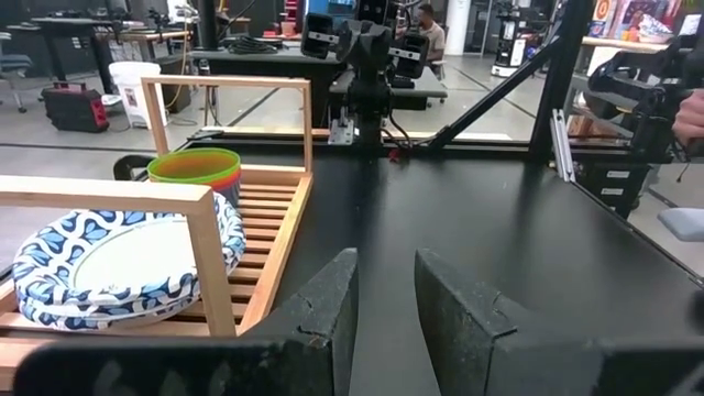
> Find which of point [129, 129] and point [204, 18] lies farther from the camera.
point [129, 129]
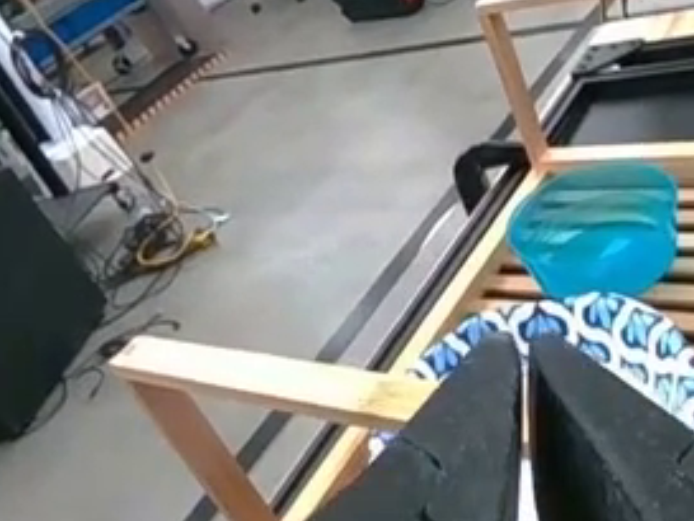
> Find which of point [24, 491] and point [232, 278] lies farther from the camera.
point [232, 278]
